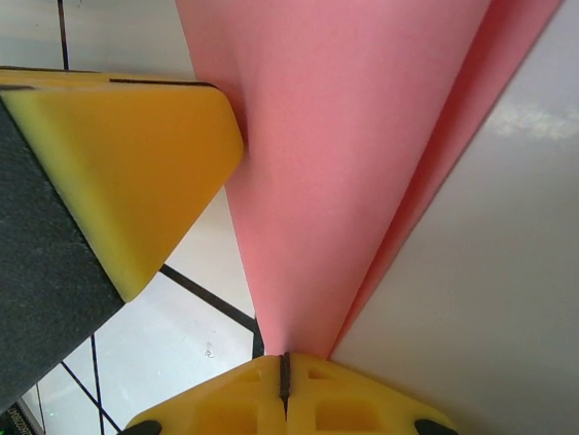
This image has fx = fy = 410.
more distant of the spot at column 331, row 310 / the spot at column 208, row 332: The spot at column 208, row 332.
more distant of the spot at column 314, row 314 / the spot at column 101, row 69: The spot at column 101, row 69.
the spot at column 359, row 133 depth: 68 mm.
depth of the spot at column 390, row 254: 71 mm.
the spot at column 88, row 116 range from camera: 58 mm.
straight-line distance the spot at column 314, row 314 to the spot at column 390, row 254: 23 mm.
